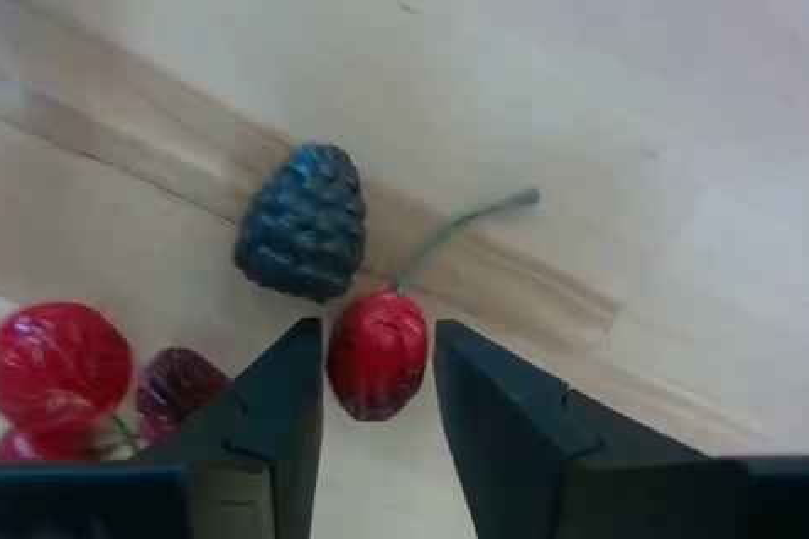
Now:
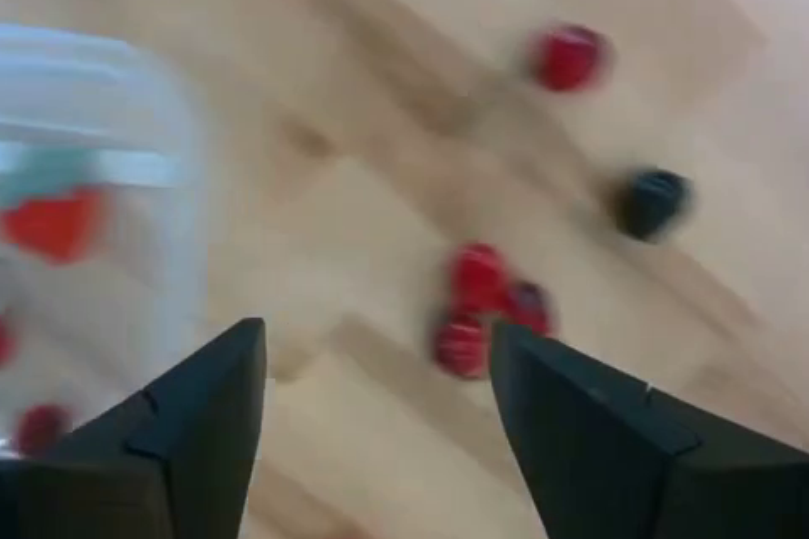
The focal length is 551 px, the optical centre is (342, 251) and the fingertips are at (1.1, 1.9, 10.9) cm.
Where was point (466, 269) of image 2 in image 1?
[3, 362]
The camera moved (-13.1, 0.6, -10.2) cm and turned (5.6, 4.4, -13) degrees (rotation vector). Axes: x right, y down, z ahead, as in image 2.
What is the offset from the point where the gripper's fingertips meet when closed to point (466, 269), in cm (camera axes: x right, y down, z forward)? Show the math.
Same point in image 1: (3, 362)
Lens distortion: small
Without the rotation = (3, 362) rotated by (-5.6, -4.4, 13) degrees = (-89, 336)
Disparity in x = -89 - 466 = -555 px
Pixels from centre = -89 - 342 = -431 px
Depth = (focal length × move right - pixels from centre × move ahead) / disparity = (551 × (-13.1) - (-431) × (-10.2)) / (-555) = (-7218.1 - 4396.2) / (-555) = -11614.3 / (-555) = 20.9 cm
Right of the camera = (x - centre x) × depth / focal length = (466 - 342) × 20.9 / 551 = 4.7 cm
Down from the camera = (y - centre y) × depth / focal length = (269 - 251) × 20.9 / 551 = 0.7 cm
From the fingertips = (right, down, depth) - fingertips = (4.7, 0.7, 20.9) - (1.1, 1.9, 10.9) = (3.6, -1.2, 10.0) cm
Between the fingers? no
